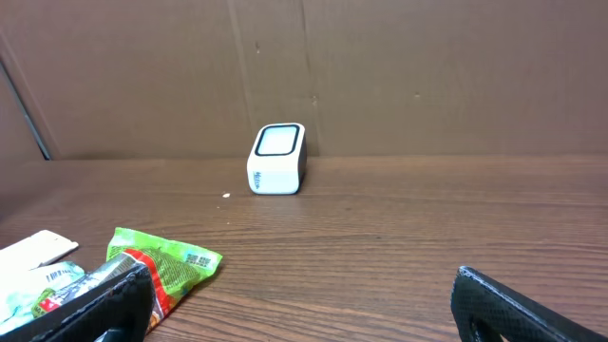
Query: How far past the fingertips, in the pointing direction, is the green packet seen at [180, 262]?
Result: About 208 millimetres along the axis.
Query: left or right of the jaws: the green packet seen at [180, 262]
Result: Confirmed: left.
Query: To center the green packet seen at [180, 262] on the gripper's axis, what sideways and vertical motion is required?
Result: Move 142 millimetres left and 176 millimetres down.
